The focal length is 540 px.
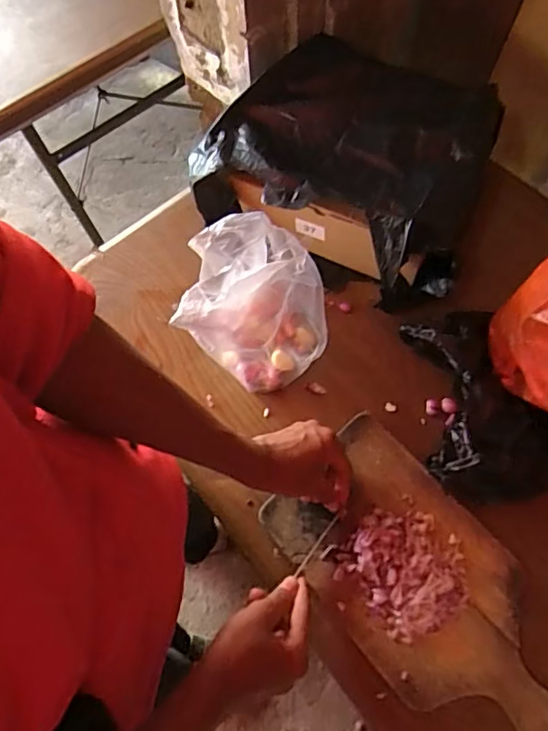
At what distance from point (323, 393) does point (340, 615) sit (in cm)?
22.3

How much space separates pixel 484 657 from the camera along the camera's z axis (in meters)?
0.56

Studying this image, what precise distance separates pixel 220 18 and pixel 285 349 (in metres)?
0.46

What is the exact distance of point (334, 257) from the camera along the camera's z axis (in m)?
0.71

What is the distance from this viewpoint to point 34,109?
834 millimetres

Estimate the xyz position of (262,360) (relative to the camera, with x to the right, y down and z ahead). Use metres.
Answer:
(-0.013, -0.010, 0.631)

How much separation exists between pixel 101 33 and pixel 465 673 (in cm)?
104.1

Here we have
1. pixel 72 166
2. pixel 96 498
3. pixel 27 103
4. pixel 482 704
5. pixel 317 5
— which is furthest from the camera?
pixel 72 166

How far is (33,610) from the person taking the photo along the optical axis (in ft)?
0.92

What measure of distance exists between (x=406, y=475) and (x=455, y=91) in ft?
1.55

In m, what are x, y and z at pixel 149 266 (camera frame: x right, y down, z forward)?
(-0.171, -0.140, 0.733)

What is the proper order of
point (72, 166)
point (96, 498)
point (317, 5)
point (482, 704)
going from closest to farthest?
point (96, 498) → point (482, 704) → point (317, 5) → point (72, 166)

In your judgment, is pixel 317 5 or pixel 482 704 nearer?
pixel 482 704

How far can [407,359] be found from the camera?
673 mm

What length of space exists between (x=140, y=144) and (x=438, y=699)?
1.62m

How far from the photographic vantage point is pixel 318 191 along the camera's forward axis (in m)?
0.61

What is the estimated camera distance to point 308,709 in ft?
3.92

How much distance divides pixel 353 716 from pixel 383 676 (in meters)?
0.74

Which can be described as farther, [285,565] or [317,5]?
[317,5]

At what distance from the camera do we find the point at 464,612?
57.3 centimetres

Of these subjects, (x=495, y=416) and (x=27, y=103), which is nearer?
(x=495, y=416)

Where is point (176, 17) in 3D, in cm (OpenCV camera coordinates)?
(-15.0, -53.2, 75.5)

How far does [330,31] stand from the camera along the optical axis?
2.373 ft
